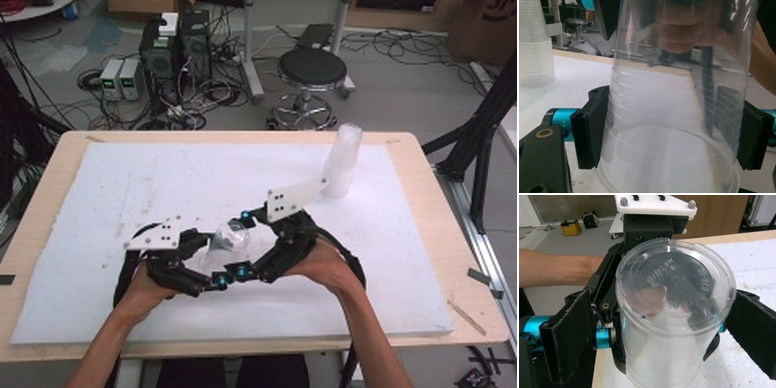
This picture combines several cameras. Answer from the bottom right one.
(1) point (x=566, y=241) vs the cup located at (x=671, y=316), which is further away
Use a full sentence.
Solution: Seen from the camera, of point (x=566, y=241) and the cup located at (x=671, y=316) the further one is point (x=566, y=241).
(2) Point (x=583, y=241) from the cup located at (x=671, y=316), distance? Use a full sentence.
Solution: A straight line from point (x=583, y=241) to the cup located at (x=671, y=316) would be 215.0 centimetres long.
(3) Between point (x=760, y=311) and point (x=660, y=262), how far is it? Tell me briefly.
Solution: The distance from point (x=660, y=262) to point (x=760, y=311) is 4.8 centimetres.
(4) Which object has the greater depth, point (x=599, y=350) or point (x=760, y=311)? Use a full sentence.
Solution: Between point (x=599, y=350) and point (x=760, y=311), the object deeper in the scene is point (x=599, y=350).
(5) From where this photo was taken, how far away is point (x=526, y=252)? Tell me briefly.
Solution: The distance from the camera to point (x=526, y=252) is 31.2 centimetres.
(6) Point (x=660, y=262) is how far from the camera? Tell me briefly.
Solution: Point (x=660, y=262) lies at roughly 8.3 centimetres from the camera.
